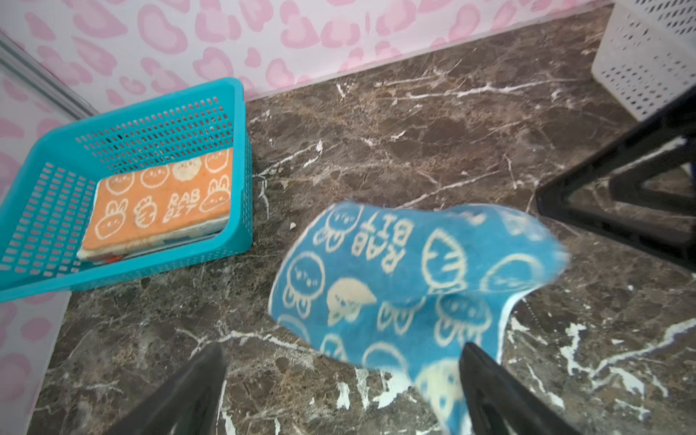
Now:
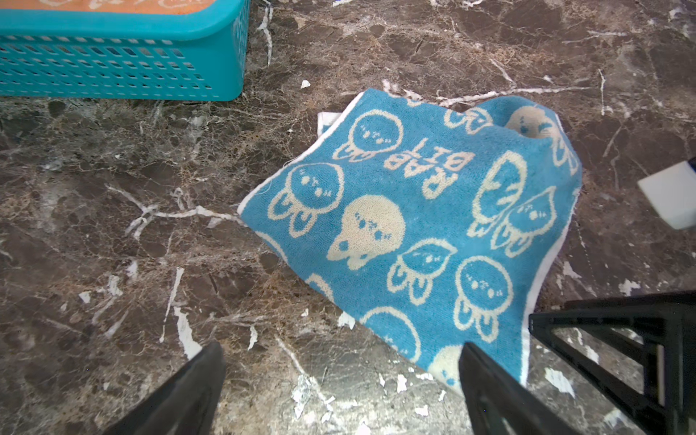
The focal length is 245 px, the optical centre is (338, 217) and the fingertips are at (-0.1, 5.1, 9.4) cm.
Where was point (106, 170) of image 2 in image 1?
[174, 317]
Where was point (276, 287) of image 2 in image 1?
[289, 383]
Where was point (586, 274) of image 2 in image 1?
[533, 326]
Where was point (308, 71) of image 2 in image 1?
[293, 216]
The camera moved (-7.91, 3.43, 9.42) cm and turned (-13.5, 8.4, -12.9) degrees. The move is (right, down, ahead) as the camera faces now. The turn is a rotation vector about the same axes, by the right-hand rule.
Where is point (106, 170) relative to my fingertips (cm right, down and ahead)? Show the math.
Same point in image 1: (174, 317)
Lens distortion: small, but non-square pixels can throw off triangulation
Depth by eye ≈ 22.4 cm
Right of the camera ≈ -21.4 cm
Down from the camera ≈ -4.1 cm
Offset = (right, down, depth) - fingertips = (-21.4, -4.1, 22.4) - (-0.1, 5.1, 9.4) = (-21.3, -9.2, 13.0) cm
Is that point where the fingertips would close? no
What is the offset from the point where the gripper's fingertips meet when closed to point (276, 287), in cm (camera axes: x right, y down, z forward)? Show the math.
Same point in image 1: (289, 383)
Lens distortion: small
With the camera's turn undone = (289, 383) rotated by (13.5, -8.4, 12.9) degrees = (230, 298)
Parallax in x = 230 - 276 = -46 px
Pixels from centre = 230 - 338 = -108 px
Depth = (focal length · move right - pixels from centre · move ahead) / parallax = (245 · (-7.91) - (-108) · 9.42) / (-46) = (-1937.95 - (-1017.36)) / (-46) = -920.59 / (-46) = 20.0 cm
Right of the camera ≈ -5.1 cm
Down from the camera ≈ 5.4 cm
Offset = (right, down, depth) - fingertips = (-5.1, 5.4, 20.0) - (-0.1, 5.1, 9.4) = (-5.0, 0.3, 10.6) cm
Is that point where the fingertips would close? no
